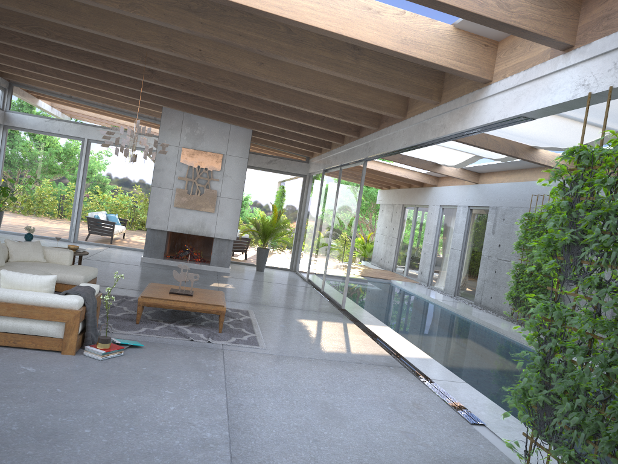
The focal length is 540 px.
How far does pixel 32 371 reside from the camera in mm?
4389

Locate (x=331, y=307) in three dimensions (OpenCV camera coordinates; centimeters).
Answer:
(42, 138, 983)

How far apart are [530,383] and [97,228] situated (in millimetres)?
12384

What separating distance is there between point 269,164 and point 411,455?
11306 mm

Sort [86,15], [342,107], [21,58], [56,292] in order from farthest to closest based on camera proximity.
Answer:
[21,58] > [342,107] > [56,292] > [86,15]

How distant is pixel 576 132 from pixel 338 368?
522 cm

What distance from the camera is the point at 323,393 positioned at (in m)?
4.97

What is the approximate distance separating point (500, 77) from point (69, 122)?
11692 millimetres

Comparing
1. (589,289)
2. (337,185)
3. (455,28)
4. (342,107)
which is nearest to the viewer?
(589,289)

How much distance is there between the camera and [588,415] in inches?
127

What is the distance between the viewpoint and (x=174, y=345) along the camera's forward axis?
227 inches

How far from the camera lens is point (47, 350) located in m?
4.99

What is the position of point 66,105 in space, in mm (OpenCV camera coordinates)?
(-6153, -3202, 13556)

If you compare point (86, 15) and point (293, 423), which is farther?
point (86, 15)

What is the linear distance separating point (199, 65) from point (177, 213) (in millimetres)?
4779

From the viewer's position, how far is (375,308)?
10877 mm

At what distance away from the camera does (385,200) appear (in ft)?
69.9

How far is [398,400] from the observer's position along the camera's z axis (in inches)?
200

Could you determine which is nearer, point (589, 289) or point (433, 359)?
point (589, 289)

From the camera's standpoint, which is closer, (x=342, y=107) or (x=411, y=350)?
(x=411, y=350)

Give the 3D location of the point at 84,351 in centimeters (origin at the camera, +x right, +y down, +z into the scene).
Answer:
(-209, 112, 500)

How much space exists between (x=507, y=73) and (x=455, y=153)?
7.33 metres

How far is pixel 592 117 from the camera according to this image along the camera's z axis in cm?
739
